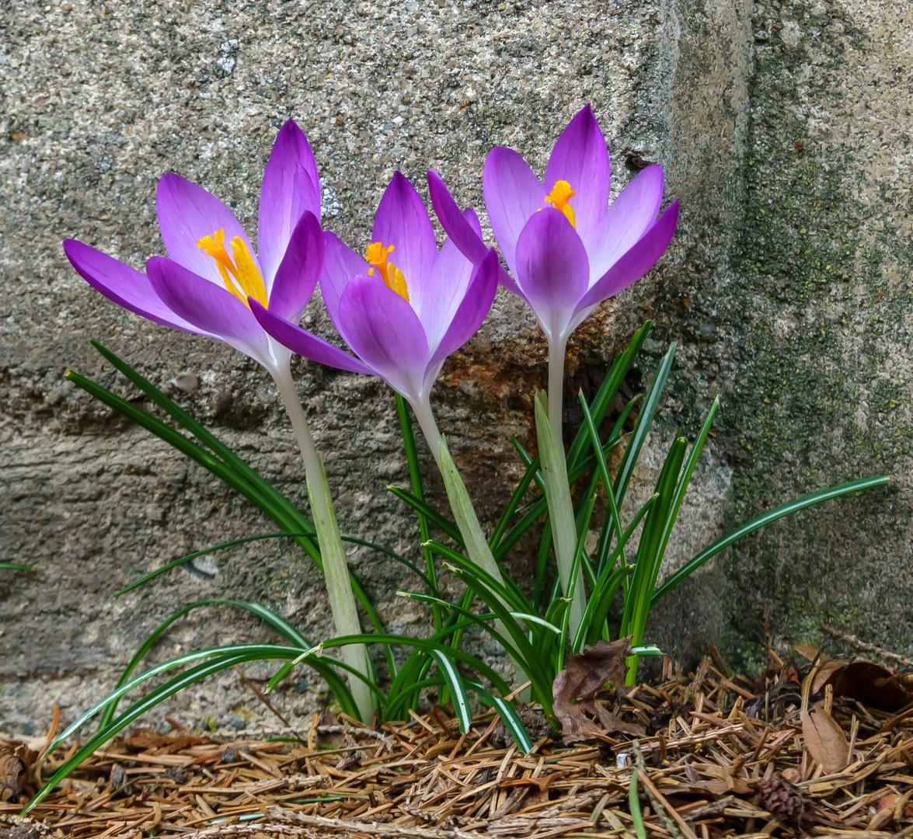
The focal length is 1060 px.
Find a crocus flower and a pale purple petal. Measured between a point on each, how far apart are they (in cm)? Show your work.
Crocus flower: pixel (228, 316), depth: about 22.5 cm
Pale purple petal: pixel (286, 196), depth: about 24.3 cm
Difference in the image plane: about 3.1 cm
Depth difference = 24.3 - 22.5 = 1.8 cm
Straight-line distance = sqrt(difference in the image plane^2 + depth difference^2) = sqrt(3.1^2 + 1.8^2) = 3.6 cm
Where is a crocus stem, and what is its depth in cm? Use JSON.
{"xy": [328, 546], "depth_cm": 24.7}
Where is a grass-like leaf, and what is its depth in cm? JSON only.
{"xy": [761, 522], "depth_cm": 25.7}
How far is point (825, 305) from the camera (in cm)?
29.3
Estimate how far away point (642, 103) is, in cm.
27.0
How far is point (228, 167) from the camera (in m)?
0.29
